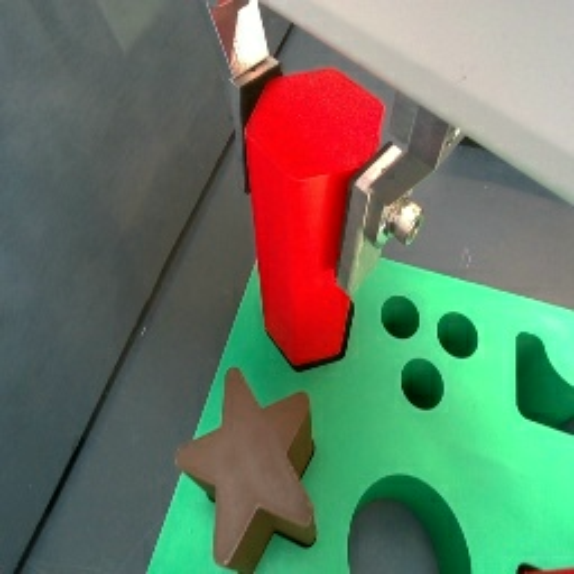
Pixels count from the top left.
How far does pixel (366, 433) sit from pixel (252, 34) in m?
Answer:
0.146 metres.
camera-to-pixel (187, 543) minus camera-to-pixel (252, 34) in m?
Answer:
0.036 metres.
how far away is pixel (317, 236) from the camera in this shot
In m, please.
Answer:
0.129 metres.
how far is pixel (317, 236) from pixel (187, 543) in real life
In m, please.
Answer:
0.125 metres.
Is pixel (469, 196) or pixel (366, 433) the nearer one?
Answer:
Pixel (366, 433).
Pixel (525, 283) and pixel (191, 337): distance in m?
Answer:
0.254 metres.
